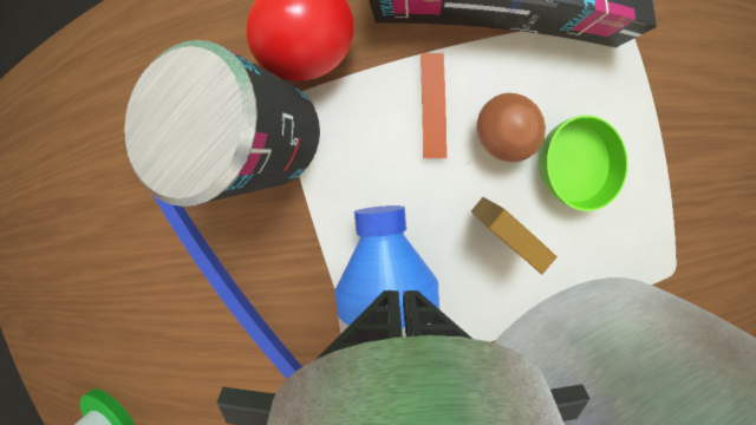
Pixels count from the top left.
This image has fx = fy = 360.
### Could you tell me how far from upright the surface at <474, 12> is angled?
around 0°

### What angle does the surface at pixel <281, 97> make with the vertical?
around 0°

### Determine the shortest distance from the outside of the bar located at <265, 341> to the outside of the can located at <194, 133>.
around 5.8 centimetres

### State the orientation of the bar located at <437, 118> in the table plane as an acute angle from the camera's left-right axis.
around 89°

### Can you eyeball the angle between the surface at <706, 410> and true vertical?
around 0°

